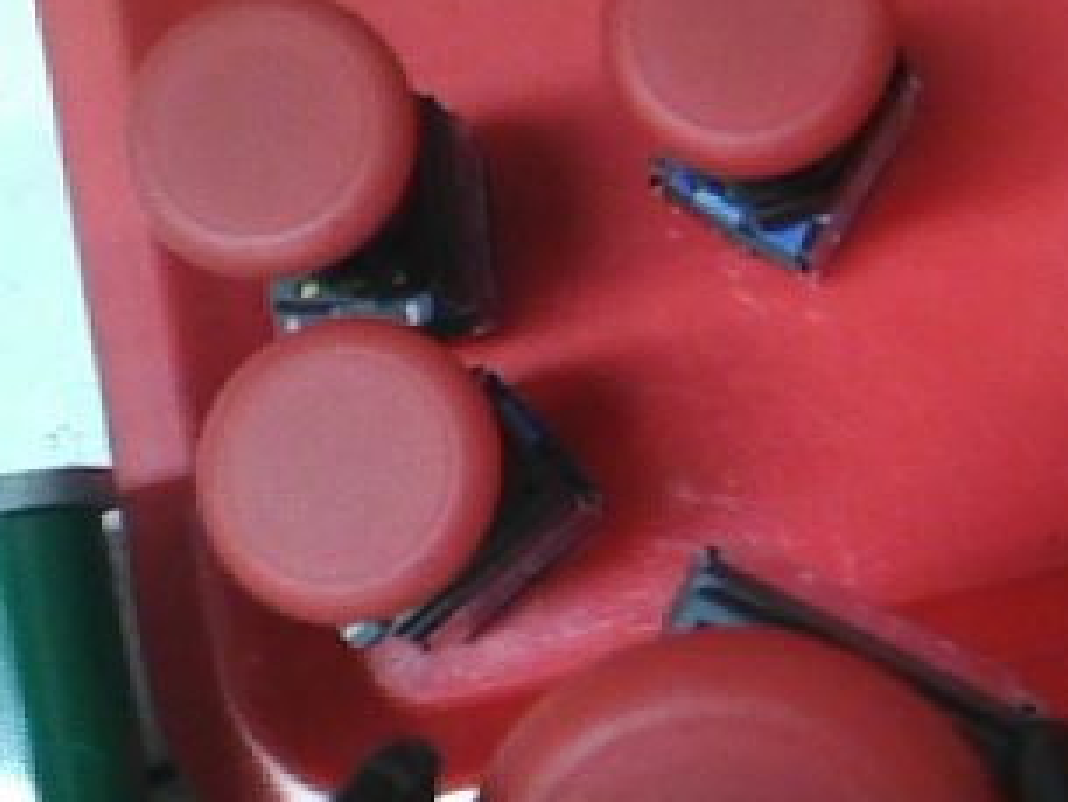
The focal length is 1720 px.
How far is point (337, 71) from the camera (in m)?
0.222
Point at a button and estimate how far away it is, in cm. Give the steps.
Pixel: (274, 113)
Edges: (127, 133), (414, 133)
Size in pixels = 414 − 127 = 287 px
Actual size ≈ 3.7 cm
Distance from the camera = focal length × actual size / size in pixels = 1720 × 3.7 / 287 = 22.2 cm
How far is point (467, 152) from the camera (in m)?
0.285
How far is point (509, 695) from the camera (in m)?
0.283
